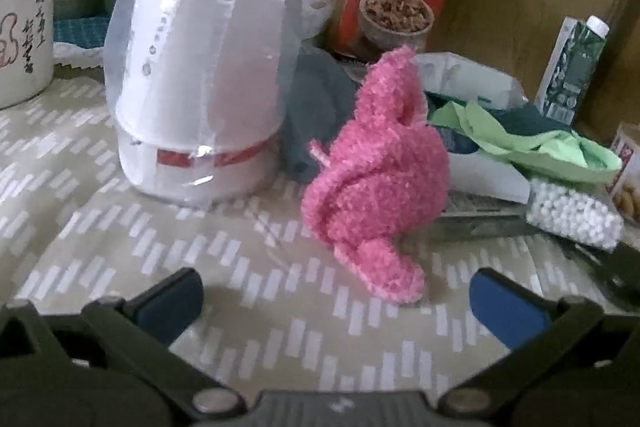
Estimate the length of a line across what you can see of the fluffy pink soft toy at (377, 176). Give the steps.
Real size ≈ 8.9 cm
Opposite edges: (363, 280), (395, 51)
Size in pixels = √((395 − 363)² + (280 − 51)²) = 231 px
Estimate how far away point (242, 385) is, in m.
0.118
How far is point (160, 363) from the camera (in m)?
0.066
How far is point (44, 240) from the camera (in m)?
0.135
